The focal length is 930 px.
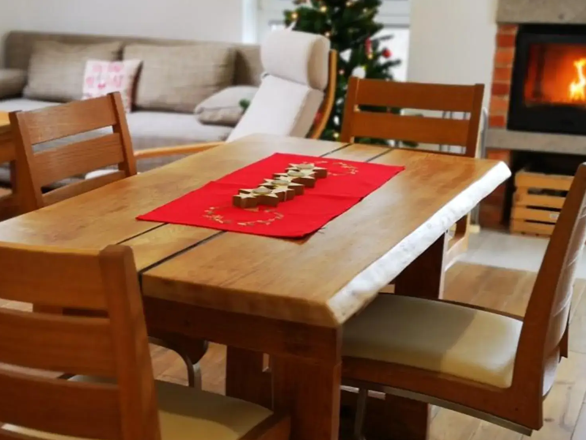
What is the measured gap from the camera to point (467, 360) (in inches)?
75.0

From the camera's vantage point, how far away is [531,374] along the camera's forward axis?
1776 millimetres

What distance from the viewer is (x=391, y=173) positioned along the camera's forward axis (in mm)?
2396

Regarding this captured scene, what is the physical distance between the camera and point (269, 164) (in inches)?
97.2

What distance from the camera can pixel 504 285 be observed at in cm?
387

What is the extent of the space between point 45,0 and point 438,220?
16.2ft

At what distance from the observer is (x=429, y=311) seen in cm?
219

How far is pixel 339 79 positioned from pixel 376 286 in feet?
9.92

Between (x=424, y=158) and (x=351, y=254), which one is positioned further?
(x=424, y=158)

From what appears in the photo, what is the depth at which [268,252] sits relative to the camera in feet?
5.59

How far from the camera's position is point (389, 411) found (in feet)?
8.32

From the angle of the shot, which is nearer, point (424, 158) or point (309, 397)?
point (309, 397)

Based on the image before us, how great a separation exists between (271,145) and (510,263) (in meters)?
1.81

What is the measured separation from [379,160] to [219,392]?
82 centimetres

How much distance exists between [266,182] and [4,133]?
2.62 m

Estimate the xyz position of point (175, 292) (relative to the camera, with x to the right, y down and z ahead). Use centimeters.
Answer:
(-20, 12, 153)

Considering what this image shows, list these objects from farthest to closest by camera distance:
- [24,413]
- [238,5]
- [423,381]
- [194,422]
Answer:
[238,5] > [423,381] > [194,422] > [24,413]

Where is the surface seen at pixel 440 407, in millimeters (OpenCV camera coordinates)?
(365, 465, 2310)

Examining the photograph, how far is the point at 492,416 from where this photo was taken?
6.08 feet

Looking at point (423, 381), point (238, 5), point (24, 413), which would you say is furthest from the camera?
point (238, 5)

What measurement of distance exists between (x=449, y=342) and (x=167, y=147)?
233cm

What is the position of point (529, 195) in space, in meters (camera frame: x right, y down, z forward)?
(1.15, -0.12, 4.63)

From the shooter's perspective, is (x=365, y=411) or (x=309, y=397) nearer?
(x=309, y=397)
